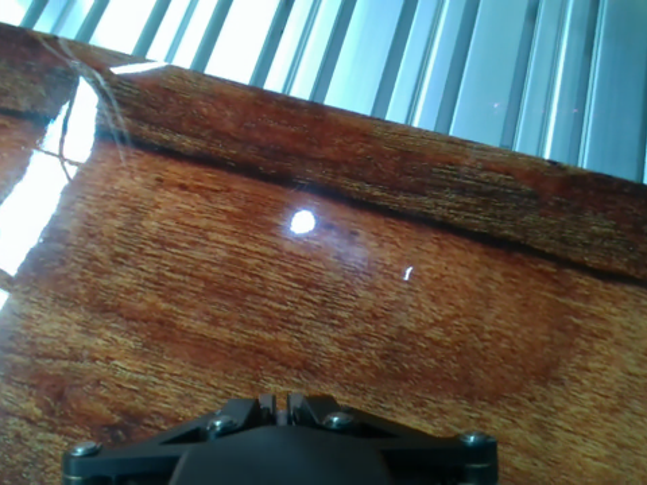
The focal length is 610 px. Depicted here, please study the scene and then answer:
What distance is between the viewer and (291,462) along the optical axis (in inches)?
4.01

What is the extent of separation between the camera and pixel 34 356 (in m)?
0.314

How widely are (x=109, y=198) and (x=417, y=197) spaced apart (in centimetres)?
17.9

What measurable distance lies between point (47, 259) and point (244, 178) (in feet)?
0.392

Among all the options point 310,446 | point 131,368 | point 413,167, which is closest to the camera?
point 310,446

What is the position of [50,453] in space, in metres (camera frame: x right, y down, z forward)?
(-0.135, 0.105, 0.298)

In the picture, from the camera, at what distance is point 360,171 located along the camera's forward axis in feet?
1.188

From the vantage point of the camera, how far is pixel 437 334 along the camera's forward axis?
0.328 m

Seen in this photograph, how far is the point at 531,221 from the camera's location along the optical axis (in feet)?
1.165

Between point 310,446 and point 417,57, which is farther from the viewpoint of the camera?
point 417,57

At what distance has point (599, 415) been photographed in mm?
317

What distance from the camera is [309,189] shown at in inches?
14.03

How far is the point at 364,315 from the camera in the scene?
13.02 inches

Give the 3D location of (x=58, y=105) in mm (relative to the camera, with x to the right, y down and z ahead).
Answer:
(-164, -85, 370)

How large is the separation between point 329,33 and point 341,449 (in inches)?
13.38

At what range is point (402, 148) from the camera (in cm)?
36.9

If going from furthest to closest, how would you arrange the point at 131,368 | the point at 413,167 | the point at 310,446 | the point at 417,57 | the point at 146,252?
the point at 417,57 → the point at 413,167 → the point at 146,252 → the point at 131,368 → the point at 310,446

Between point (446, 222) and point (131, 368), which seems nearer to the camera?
point (131, 368)

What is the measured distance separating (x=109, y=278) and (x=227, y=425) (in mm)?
228

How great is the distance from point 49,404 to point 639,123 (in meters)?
0.375

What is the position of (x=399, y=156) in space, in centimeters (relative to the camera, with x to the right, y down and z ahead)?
(4.5, -5.1, 36.7)

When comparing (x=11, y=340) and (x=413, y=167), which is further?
(x=413, y=167)

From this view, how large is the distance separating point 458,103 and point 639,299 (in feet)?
0.499
